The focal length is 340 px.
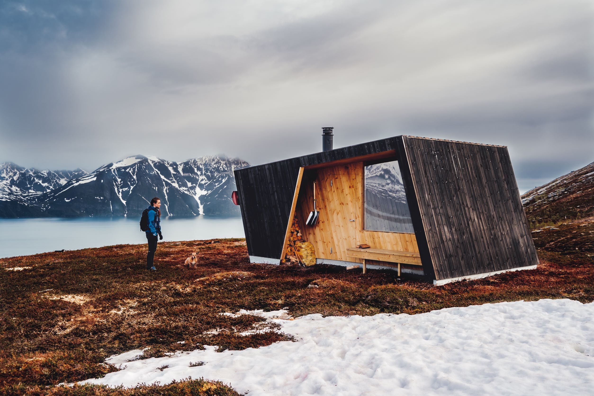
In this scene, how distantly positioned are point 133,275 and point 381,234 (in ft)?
24.5

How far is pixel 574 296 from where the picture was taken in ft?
20.1

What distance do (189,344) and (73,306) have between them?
3.85 meters

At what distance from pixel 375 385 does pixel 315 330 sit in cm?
189

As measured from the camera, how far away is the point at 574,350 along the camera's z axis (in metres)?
3.62

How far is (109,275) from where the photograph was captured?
10.3m

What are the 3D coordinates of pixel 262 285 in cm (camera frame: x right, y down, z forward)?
(-86, 219, 845)

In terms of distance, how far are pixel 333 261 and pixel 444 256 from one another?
13.4ft

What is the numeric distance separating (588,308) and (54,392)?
6942 mm

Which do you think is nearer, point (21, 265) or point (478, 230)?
point (478, 230)

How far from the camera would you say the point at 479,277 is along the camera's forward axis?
8398 mm

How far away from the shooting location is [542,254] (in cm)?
1187

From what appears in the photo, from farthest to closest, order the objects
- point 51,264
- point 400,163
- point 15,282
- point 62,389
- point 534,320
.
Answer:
1. point 51,264
2. point 15,282
3. point 400,163
4. point 534,320
5. point 62,389

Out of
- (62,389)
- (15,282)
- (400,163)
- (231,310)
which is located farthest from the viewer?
(15,282)

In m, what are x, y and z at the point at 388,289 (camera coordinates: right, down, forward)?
(2.00, 1.99, 7.39)

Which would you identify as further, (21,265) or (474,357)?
(21,265)

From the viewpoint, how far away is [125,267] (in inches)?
455

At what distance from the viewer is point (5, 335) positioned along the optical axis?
550 cm

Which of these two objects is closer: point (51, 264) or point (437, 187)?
point (437, 187)

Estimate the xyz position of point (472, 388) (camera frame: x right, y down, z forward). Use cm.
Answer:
(150, 163, 290)

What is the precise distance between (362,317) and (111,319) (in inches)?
176

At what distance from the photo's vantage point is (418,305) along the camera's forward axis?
246 inches

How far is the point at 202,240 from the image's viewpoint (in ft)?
69.4
